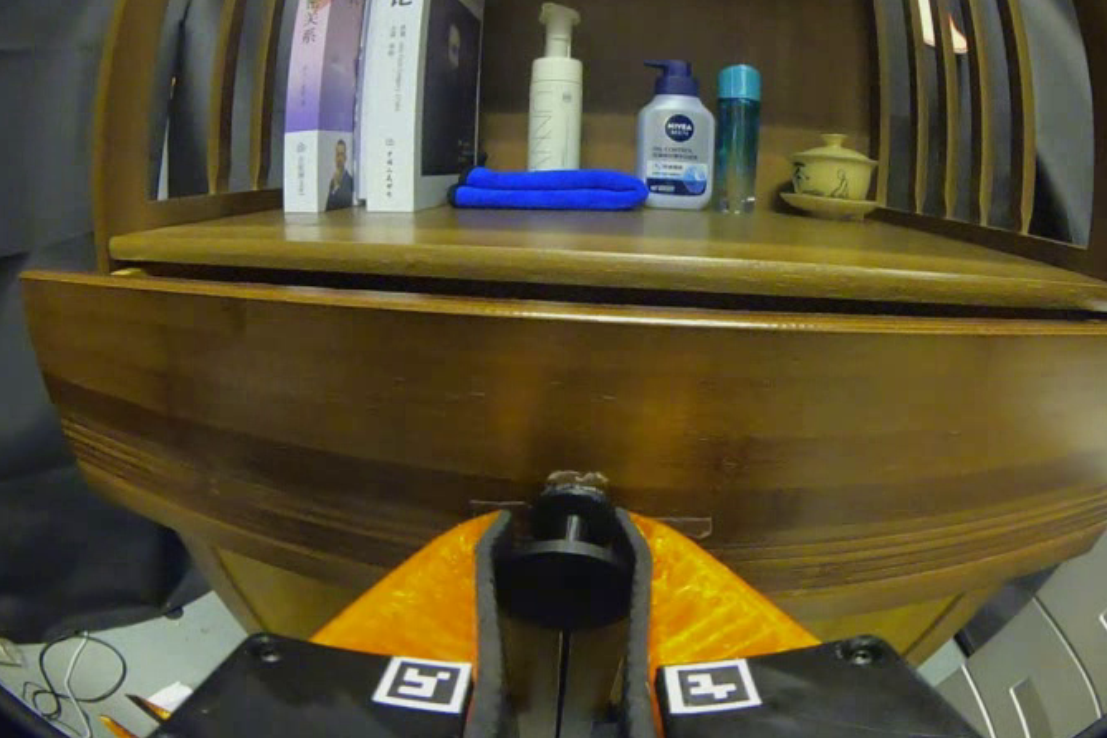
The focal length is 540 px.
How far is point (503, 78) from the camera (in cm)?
50.0
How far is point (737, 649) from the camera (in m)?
0.079
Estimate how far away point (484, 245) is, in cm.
20.2
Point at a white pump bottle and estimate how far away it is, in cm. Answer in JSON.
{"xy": [560, 71], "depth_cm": 40.3}
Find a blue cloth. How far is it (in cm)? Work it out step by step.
Pixel: (560, 187)
Edges: (457, 187), (647, 191)
Size in the image = sqrt((647 - 457)^2 + (191 - 187)^2) = 190 px
Actual size ≈ 13.4 cm
Depth = focal length * actual size / size in the image = 540 * 13.4 / 190 = 38.1 cm
